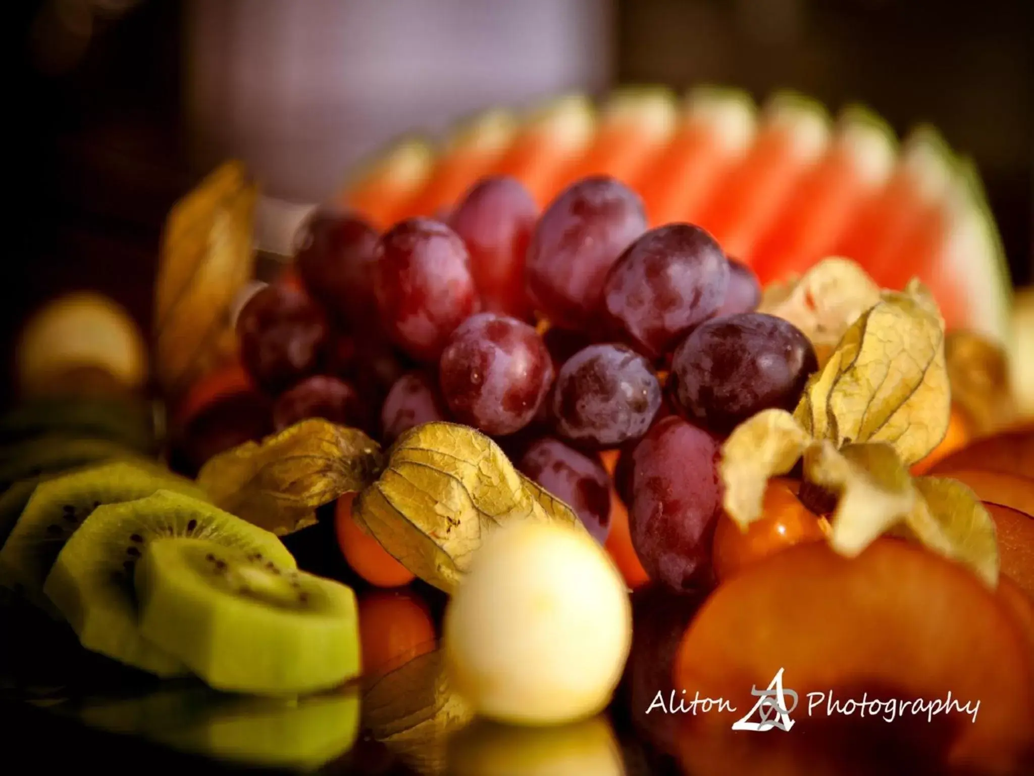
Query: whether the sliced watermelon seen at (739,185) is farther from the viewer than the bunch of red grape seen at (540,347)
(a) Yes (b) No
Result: (a) Yes
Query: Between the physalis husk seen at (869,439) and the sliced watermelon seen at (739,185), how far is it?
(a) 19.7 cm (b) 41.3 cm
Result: (a) 19.7 cm
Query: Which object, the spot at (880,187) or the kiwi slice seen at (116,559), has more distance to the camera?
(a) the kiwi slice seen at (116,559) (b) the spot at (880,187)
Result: (b) the spot at (880,187)
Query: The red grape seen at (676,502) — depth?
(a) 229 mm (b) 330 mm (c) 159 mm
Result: (a) 229 mm
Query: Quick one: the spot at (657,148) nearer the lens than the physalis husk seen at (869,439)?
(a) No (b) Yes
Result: (a) No
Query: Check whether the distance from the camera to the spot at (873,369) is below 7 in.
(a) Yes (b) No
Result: (b) No
